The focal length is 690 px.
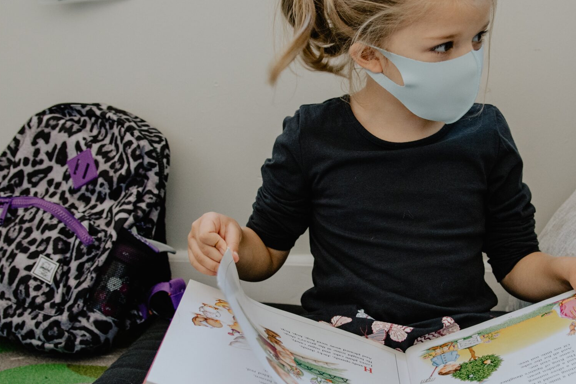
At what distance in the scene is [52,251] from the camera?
1263 millimetres

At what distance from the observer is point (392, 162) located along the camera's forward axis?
2.95 feet

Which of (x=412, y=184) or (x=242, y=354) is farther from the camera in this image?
(x=412, y=184)

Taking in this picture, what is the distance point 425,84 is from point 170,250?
1.94 feet

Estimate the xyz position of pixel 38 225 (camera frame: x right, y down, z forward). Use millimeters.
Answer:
(-449, 61, 1300)

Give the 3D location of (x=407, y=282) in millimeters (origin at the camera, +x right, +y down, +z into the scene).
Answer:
(152, 115, 873)

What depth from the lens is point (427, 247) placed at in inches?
34.8

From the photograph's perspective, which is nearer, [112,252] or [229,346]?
[229,346]

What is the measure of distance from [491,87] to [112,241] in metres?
0.72

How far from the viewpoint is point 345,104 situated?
0.95 meters

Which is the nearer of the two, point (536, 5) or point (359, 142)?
point (359, 142)

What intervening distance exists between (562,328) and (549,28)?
659 millimetres

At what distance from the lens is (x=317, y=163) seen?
0.92 metres

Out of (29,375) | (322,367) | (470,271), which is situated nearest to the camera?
(322,367)

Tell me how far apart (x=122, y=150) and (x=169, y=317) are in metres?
0.32

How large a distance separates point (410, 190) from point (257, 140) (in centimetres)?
51

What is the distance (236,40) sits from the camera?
1.31m

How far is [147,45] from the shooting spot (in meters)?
1.36

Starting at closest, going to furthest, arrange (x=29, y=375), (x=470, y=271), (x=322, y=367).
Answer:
1. (x=322, y=367)
2. (x=470, y=271)
3. (x=29, y=375)

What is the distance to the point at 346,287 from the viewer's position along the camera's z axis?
887 mm

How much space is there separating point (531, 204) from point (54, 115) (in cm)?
90

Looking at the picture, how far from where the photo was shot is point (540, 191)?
1247 millimetres

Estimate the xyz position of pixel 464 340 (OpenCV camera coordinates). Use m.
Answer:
(0.20, 0.17, 0.77)
